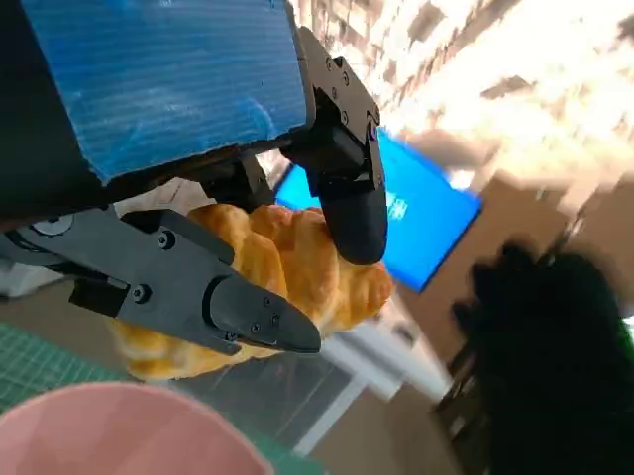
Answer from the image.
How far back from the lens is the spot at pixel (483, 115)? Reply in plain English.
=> 15.7 ft from the camera.
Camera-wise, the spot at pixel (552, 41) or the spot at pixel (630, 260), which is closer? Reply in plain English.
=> The spot at pixel (630, 260), I think.
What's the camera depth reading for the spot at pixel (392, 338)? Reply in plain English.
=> That's 3.7 ft.
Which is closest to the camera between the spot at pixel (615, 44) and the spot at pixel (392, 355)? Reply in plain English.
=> Pretty sure it's the spot at pixel (392, 355).
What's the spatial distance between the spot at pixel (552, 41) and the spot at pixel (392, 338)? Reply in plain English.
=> Around 11.9 ft.
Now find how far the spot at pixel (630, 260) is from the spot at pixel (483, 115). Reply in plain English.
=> approx 9.4 ft
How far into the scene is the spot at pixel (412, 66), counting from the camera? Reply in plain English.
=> Depth: 14.1 ft.
